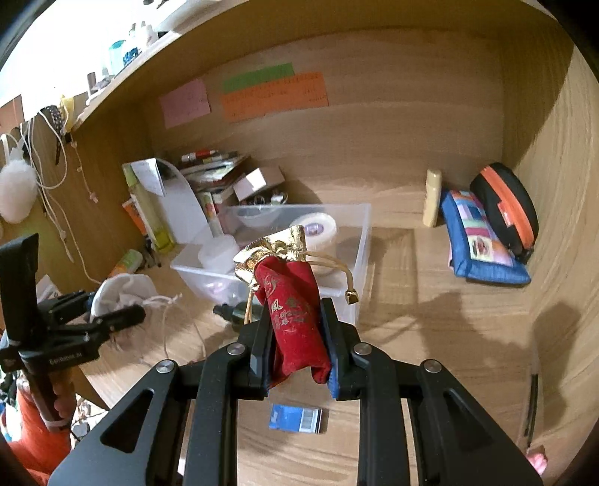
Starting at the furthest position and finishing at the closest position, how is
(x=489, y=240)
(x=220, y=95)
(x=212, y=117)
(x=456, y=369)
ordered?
1. (x=212, y=117)
2. (x=220, y=95)
3. (x=489, y=240)
4. (x=456, y=369)

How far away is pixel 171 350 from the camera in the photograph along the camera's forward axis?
0.265 m

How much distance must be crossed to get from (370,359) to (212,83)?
50.0cm

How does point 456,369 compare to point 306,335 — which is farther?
point 456,369

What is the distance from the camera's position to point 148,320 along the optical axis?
0.620 ft

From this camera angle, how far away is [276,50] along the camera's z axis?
0.285 metres

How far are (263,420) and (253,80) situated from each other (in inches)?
19.73

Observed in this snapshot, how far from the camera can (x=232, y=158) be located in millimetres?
420

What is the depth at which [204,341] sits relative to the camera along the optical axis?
27.2cm

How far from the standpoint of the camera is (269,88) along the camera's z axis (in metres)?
0.336

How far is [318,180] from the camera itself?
431 mm

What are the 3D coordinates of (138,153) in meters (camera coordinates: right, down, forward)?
(-0.401, -0.240, 0.450)

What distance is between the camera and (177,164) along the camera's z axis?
0.459 m

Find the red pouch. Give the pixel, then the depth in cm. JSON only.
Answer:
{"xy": [295, 322], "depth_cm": 8.2}

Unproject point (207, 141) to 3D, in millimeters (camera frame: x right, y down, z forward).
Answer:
(-193, -233, 442)

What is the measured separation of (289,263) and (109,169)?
1.768 feet

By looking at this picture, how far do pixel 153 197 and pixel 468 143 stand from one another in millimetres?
618

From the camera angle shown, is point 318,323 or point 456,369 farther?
point 456,369
